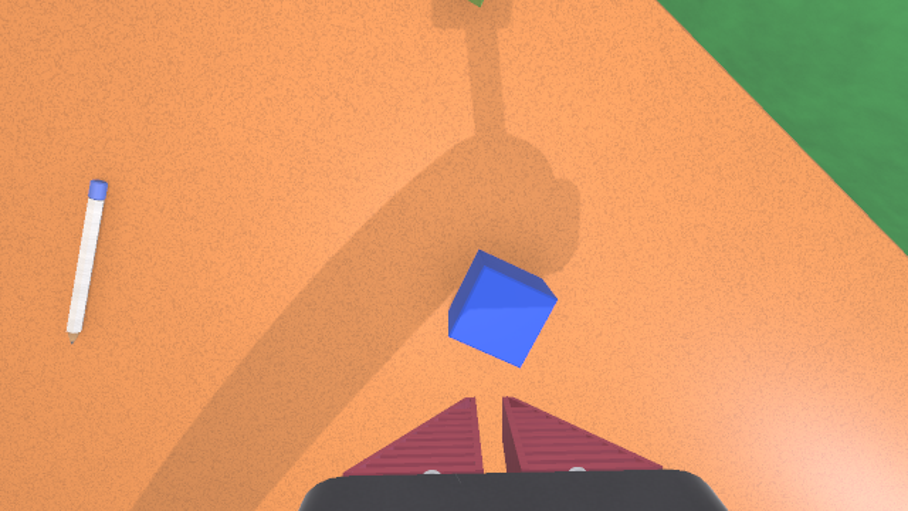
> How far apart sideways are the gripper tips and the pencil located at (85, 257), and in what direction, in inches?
Roughly 10.3 in left for the pencil located at (85, 257).
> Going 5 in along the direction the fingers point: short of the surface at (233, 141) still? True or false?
True.
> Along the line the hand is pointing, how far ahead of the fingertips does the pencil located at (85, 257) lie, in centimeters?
That'd be 15.1 cm.
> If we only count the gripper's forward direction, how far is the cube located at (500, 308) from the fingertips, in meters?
Around 0.113 m to go.
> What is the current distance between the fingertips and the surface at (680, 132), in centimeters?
Distance is 23.8 cm.
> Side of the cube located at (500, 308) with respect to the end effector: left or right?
Pretty sure it's right.
